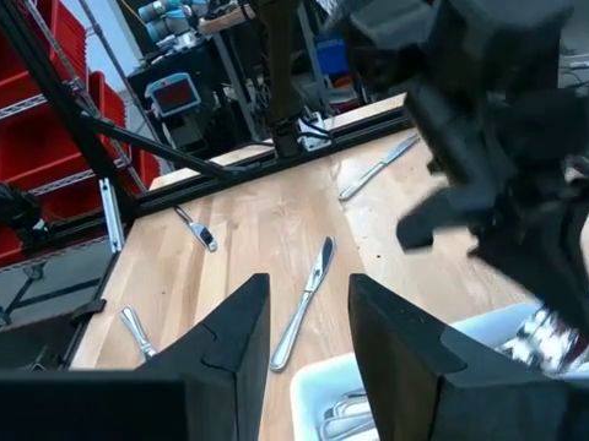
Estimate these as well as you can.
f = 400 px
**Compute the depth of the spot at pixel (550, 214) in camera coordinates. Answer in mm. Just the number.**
250

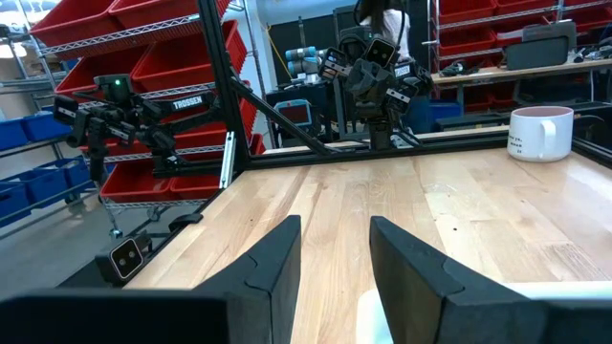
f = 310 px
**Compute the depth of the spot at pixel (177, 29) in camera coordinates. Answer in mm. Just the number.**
1700

